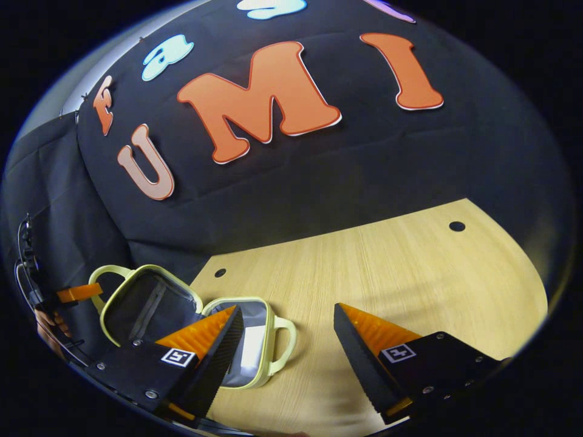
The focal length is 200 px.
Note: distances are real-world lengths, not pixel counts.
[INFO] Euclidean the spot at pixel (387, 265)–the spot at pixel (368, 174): 11 inches
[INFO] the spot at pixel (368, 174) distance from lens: 20 inches
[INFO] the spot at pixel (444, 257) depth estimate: 15 inches
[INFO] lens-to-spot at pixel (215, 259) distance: 32 inches
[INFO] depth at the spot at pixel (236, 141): 19 inches
